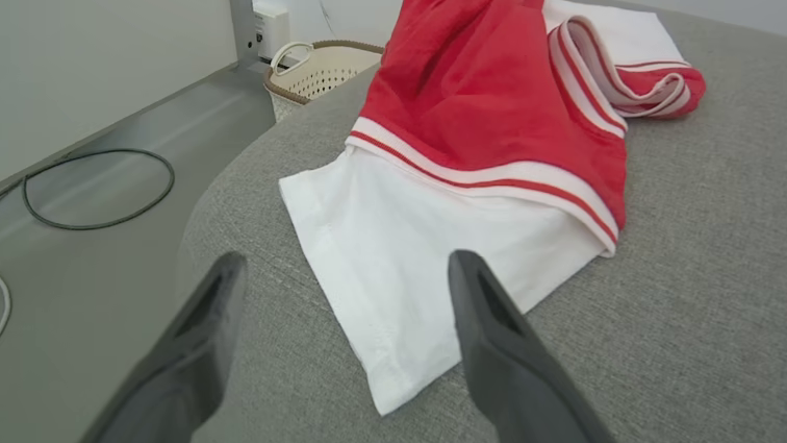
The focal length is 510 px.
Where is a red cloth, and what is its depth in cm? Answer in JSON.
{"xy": [501, 99], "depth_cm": 23.4}
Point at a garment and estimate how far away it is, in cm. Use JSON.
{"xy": [478, 167], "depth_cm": 23.5}
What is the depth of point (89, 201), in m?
0.743
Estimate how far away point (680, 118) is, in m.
0.273
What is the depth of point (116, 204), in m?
0.734
